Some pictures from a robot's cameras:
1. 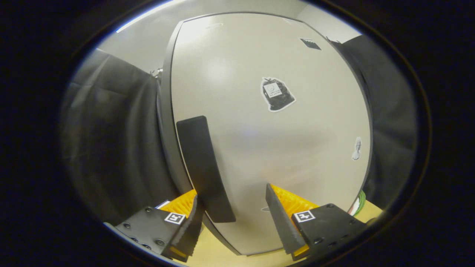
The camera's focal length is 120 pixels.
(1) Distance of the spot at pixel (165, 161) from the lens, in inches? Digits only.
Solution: 27.6
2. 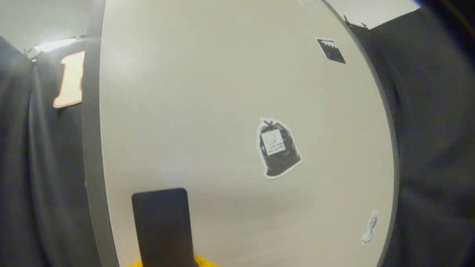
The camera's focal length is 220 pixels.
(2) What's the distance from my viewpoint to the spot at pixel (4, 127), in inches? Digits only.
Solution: 17.9
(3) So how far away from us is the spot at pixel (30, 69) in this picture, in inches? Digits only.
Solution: 25.4
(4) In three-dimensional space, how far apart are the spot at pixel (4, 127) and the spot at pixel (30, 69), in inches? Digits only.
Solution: 15.8
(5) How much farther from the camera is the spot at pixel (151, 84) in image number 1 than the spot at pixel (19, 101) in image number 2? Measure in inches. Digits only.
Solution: 6.1
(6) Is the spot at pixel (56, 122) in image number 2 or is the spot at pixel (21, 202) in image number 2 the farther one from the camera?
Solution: spot at pixel (56, 122) in image number 2
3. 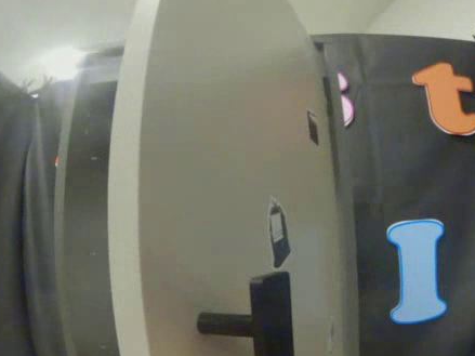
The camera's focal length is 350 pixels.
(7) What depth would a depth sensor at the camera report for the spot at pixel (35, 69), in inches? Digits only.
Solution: 47.6
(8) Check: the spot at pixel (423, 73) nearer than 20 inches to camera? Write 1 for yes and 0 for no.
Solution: 0
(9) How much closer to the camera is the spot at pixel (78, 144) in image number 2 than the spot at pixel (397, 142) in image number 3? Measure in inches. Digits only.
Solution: 10.6
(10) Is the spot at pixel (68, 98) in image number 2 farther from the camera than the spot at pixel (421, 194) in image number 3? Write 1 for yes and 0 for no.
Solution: 0
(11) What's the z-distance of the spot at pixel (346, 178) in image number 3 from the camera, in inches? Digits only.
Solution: 16.5
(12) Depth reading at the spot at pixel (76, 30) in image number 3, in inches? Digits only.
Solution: 57.0
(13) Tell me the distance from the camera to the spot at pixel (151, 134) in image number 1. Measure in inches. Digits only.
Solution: 26.2
